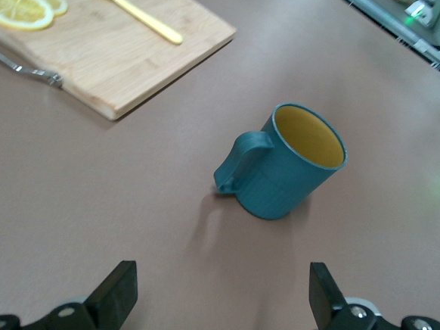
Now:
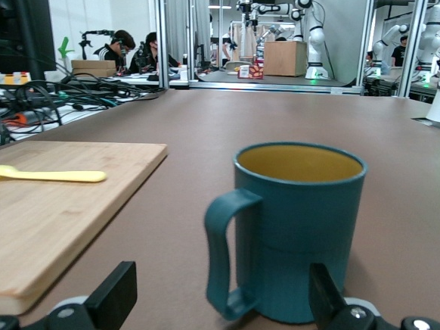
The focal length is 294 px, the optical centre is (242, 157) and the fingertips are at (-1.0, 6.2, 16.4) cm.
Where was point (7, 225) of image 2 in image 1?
[110, 51]
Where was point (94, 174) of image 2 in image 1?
[173, 35]
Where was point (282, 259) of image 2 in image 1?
[264, 181]
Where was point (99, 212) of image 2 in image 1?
[170, 73]
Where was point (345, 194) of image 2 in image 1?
[318, 173]
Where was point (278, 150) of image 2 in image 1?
[306, 116]
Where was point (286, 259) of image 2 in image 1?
[266, 183]
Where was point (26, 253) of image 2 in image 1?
[121, 82]
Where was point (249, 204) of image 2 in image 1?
[265, 147]
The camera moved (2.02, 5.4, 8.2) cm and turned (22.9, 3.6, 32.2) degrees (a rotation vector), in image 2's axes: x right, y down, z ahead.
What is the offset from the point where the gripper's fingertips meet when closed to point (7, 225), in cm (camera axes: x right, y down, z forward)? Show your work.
Match in image 1: (110, 51)
Lens distortion: small
Without the rotation = (110, 51) rotated by (-22.9, -3.6, -32.2) degrees = (85, 258)
Disparity in x = 85 - 7 = 78 px
Pixels from centre = 85 - 242 = -157 px
Depth = (focal length · move right - pixels from centre · move ahead) / disparity = (294 · 2.02 - (-157) · 8.2) / 78 = (593.88 - (-1287.4)) / 78 = 1881.28 / 78 = 24.1 cm
Right of the camera ≈ -19.5 cm
Down from the camera ≈ 5.7 cm
From the fingertips = (right, down, depth) - fingertips = (-19.5, 5.7, 24.1) - (-1.0, 6.2, 16.4) = (-18.5, -0.5, 7.7) cm
Is that point where the fingertips would close? no
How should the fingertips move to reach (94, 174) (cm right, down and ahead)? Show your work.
Match in image 1: (173, 35)
Lens distortion: small
Without the rotation = (173, 35) rotated by (-22.9, -3.6, -32.2) degrees = (137, 210)
Disparity in x = 137 - 94 = 43 px
Pixels from centre = 137 - 242 = -105 px
Depth = (focal length · move right - pixels from centre · move ahead) / disparity = (294 · 2.02 - (-105) · 8.2) / 43 = (593.88 - (-861)) / 43 = 1454.88 / 43 = 33.8 cm
Right of the camera ≈ -17.2 cm
Down from the camera ≈ 2.0 cm
From the fingertips = (right, down, depth) - fingertips = (-17.2, 2.0, 33.8) - (-1.0, 6.2, 16.4) = (-16.2, -4.2, 17.4) cm
Is that point where the fingertips would close? no
